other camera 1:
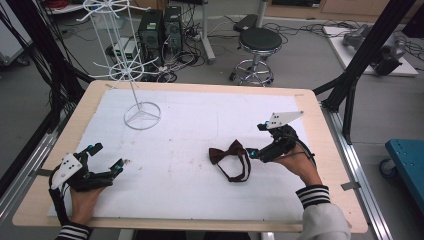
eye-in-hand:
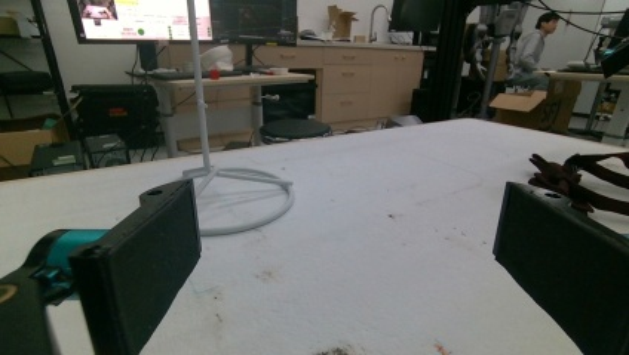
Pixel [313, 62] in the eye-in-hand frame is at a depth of 2.80 m.
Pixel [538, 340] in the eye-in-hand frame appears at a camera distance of 0.16 m.
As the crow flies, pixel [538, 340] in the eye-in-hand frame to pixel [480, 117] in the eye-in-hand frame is 3.65 m.
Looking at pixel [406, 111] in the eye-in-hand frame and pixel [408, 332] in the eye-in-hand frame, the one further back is pixel [406, 111] in the eye-in-hand frame.
